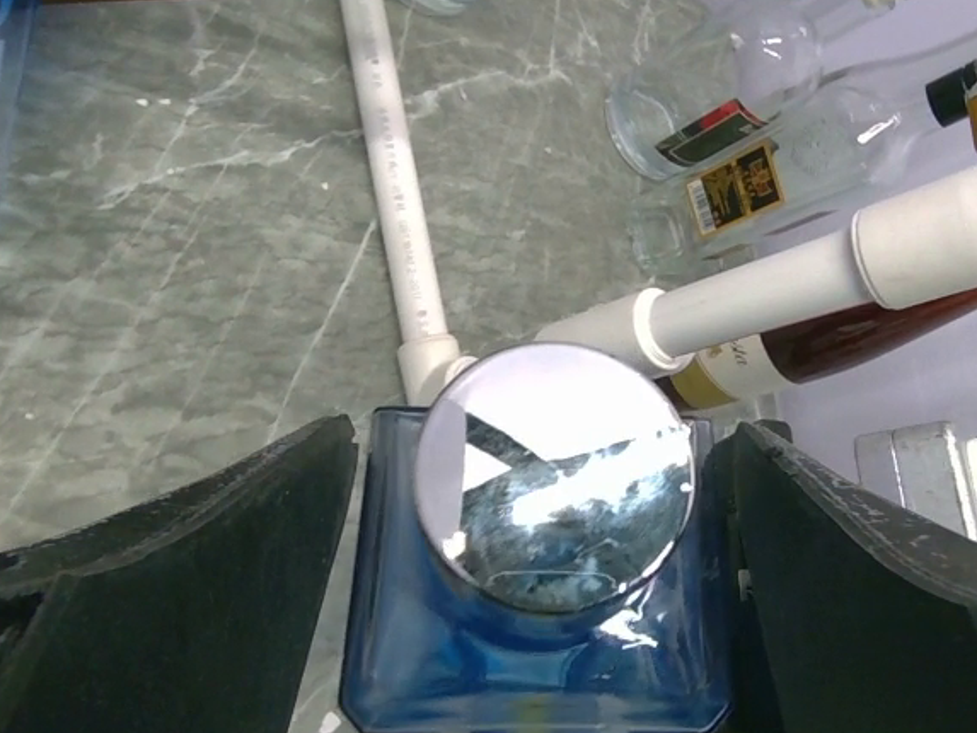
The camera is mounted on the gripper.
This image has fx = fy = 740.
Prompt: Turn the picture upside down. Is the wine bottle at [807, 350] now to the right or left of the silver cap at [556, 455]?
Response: Left

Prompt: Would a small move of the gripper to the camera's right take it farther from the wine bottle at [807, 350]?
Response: No

